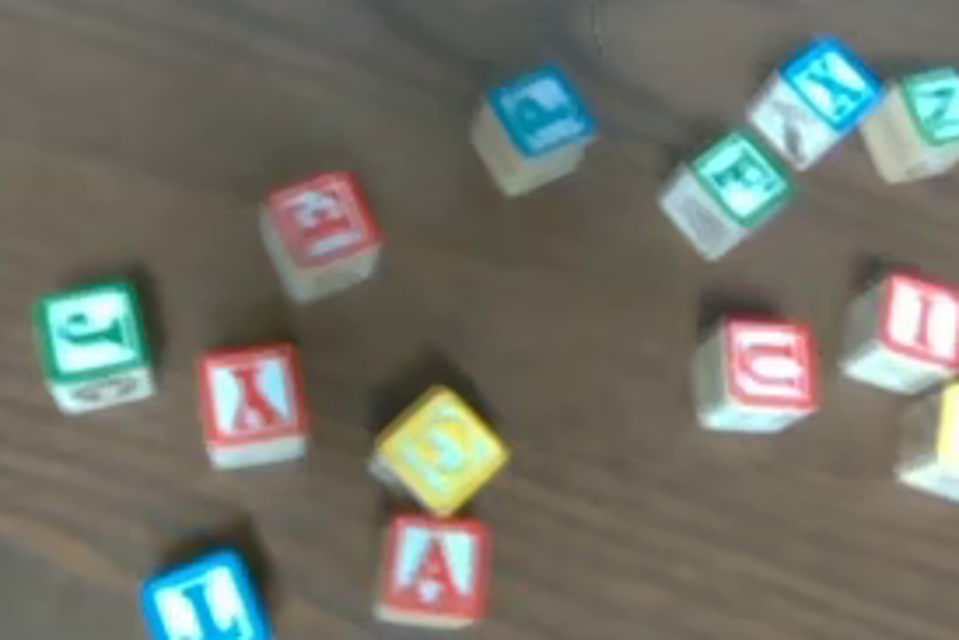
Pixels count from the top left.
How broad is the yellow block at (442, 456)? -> ~3.3 cm
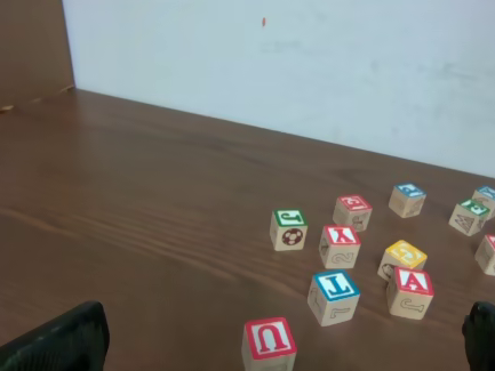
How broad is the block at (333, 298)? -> ~4.5 cm
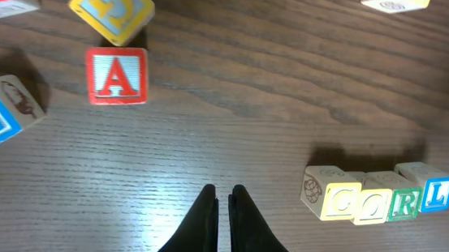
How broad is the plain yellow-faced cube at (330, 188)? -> ~4.2 cm
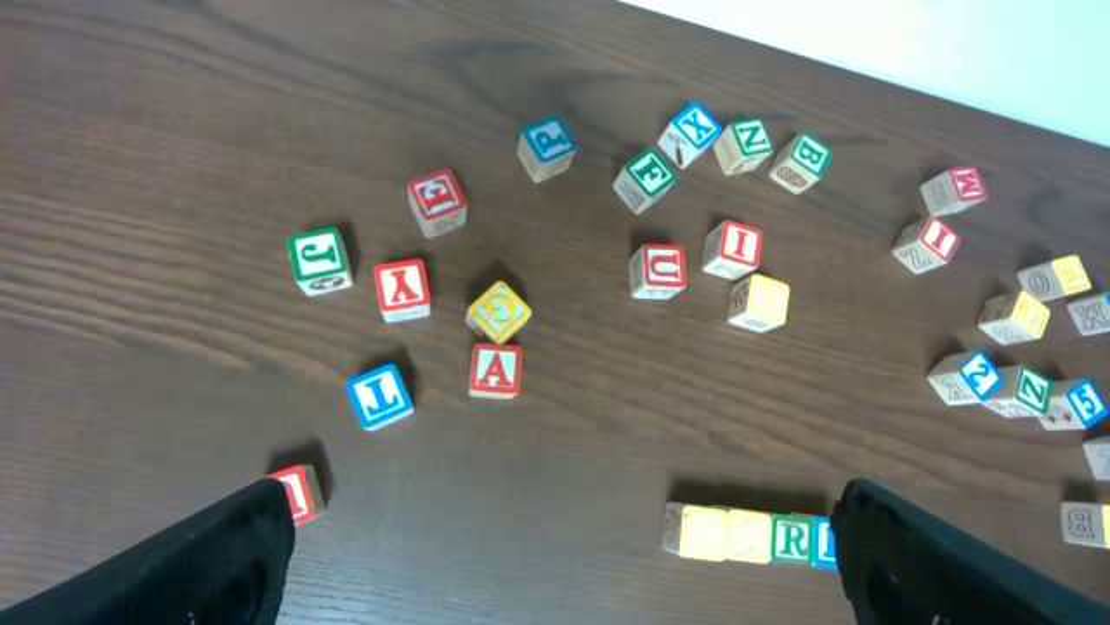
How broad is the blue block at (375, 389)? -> ~3.0 cm
